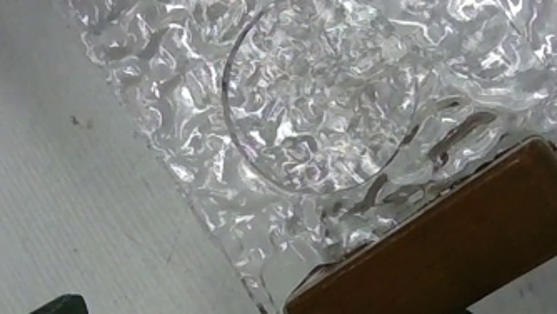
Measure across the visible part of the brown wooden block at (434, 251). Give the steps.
Actual span ≈ 1.8 cm
Endpoints: (414, 219), (468, 305)
Span in pixels = √((468 - 414)² + (305 - 219)²) = 102 px
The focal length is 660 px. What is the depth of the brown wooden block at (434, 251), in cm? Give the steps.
Distance = focal length · actual span / span in pixels = 660 · 1.8 / 102 = 11.6 cm
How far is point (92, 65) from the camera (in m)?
0.23
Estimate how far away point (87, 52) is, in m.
0.23
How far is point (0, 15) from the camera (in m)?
0.24
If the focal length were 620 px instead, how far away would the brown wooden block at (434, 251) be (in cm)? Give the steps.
Distance = focal length · actual span / span in pixels = 620 · 1.8 / 102 = 10.9 cm
